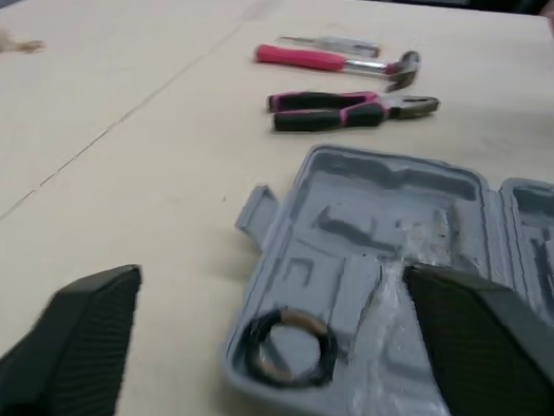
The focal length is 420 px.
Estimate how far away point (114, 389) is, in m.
0.082
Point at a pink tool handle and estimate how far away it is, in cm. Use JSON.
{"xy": [319, 60], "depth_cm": 45.1}
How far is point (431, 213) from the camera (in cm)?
26.5
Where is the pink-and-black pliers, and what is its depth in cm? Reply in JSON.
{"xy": [307, 111], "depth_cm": 36.0}
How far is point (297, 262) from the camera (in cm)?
22.9
